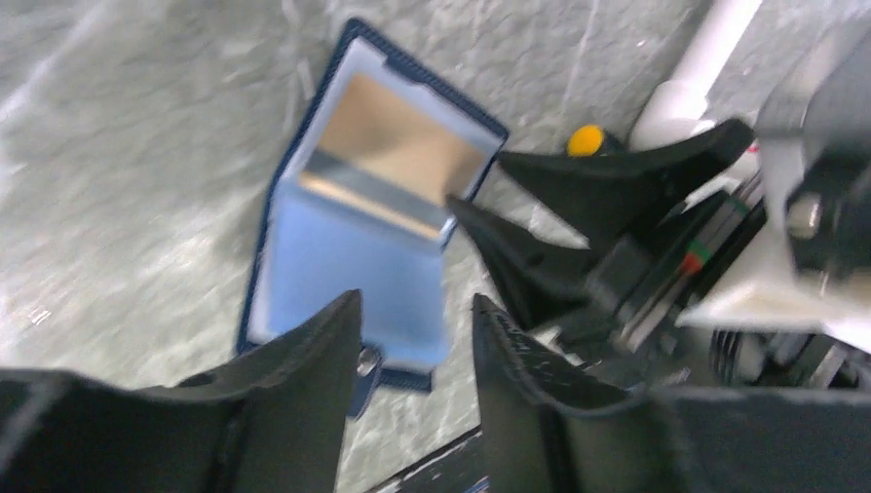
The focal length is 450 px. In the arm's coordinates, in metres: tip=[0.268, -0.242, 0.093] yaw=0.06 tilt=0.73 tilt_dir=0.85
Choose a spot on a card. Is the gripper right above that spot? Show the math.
Card: pixel (406, 139)
Where the gripper would land: (342, 238)
Error right in the picture ≈ 0.039 m
Error up in the picture ≈ 0.040 m
Picture right, in the arm's axes = (cos(yaw), sin(yaw)) = (cos(0.06), sin(0.06)) = (0.998, 0.060)
Picture up, in the arm's axes = (-sin(yaw), cos(yaw)) = (-0.060, 0.998)
Move = error right × picture right + error up × picture up = 0.039 × (0.998, 0.060) + 0.040 × (-0.060, 0.998) = (0.037, 0.042) m
New position = tip + move = (0.268, -0.242) + (0.037, 0.042) = (0.305, -0.200) m
Distance to move = √(0.037² + 0.042²) = 0.056 m
Lined up (within 0.02 m)? 0.056 ≥ 0.02, so no
